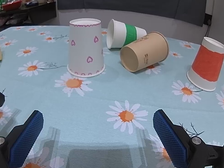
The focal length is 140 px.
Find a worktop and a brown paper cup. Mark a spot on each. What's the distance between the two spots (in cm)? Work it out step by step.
Worktop: at (97, 103), depth ≈ 19.3 cm
Brown paper cup: at (144, 54), depth ≈ 23.7 cm
Gap across the image ≈ 11.4 cm
Depth gap = 23.7 - 19.3 = 4.4 cm
Total distance = √(gap across the image² + depth gap²) = √(11.4² + 4.4²) = 12.2 cm
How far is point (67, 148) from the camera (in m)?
0.133
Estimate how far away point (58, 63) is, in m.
0.288
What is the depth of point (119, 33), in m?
0.311
